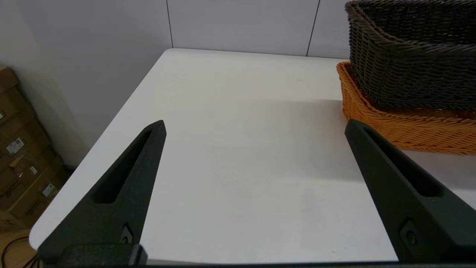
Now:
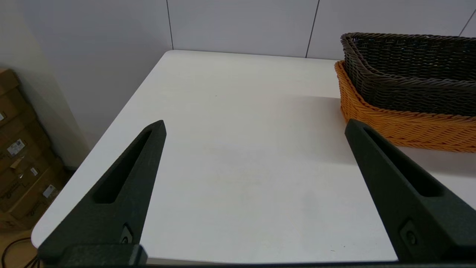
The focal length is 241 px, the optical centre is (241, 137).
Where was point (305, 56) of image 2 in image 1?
[306, 54]
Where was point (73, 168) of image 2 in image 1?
[72, 167]
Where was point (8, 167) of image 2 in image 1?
[7, 166]
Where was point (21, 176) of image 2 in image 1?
[20, 175]
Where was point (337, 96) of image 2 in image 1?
[339, 99]
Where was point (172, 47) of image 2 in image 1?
[172, 46]
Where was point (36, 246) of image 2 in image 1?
[34, 246]
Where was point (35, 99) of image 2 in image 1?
[34, 97]
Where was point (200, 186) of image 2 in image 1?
[200, 186]
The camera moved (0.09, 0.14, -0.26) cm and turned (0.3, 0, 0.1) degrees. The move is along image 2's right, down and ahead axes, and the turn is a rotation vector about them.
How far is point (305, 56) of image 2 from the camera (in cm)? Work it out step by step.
Same point in image 1: (306, 54)
Lens distortion: small
Corrected for the turn = (306, 54) rotated by (-0.3, 0, -0.1) degrees = (306, 55)
Parallax in x = 306 - 305 = 1 px, too small to triangulate
Depth ≈ 71.0 cm
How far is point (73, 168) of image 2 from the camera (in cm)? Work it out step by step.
Same point in image 1: (72, 167)
Lens distortion: small
Corrected for the turn = (72, 167) rotated by (-0.3, 0, -0.1) degrees = (72, 169)
Parallax in x = 72 - 73 = -1 px, too small to triangulate
Depth ≈ 114.1 cm
